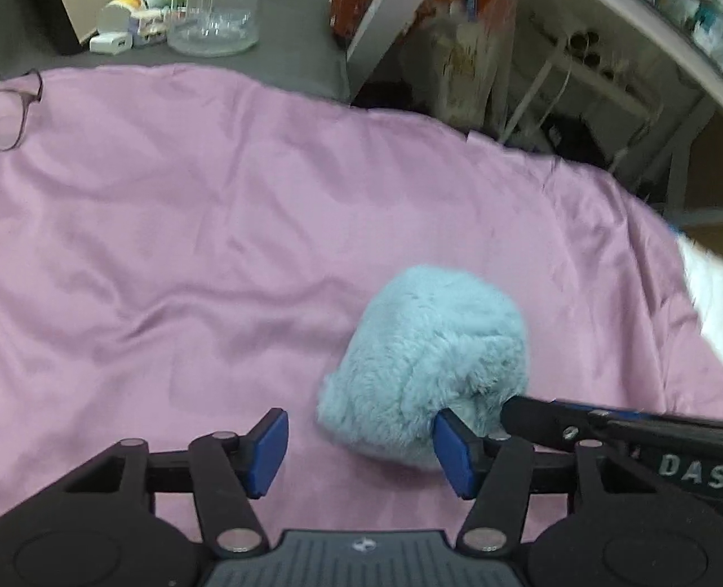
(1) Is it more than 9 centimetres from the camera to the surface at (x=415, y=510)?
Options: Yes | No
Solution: Yes
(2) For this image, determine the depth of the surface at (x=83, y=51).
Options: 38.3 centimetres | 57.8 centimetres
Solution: 38.3 centimetres
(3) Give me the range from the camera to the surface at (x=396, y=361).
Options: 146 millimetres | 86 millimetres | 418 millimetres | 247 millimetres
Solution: 146 millimetres
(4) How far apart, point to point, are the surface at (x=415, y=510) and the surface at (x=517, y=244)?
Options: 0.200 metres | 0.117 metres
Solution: 0.200 metres
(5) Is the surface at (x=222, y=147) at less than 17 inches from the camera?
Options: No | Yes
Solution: Yes
